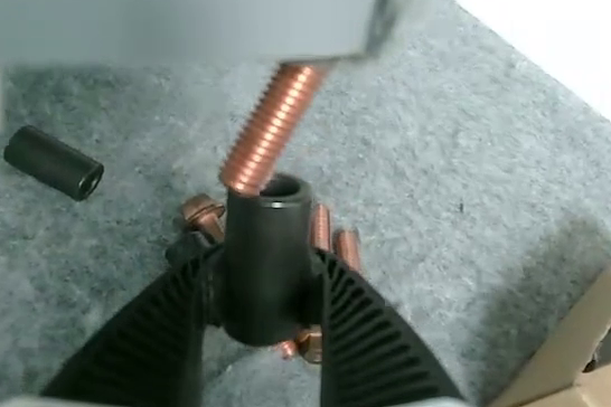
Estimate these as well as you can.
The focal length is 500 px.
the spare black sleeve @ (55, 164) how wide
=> 0.7 in
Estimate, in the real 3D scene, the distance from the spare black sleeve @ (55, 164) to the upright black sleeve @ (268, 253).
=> 4.8 in
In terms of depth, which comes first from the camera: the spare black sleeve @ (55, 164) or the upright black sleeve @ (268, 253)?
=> the upright black sleeve
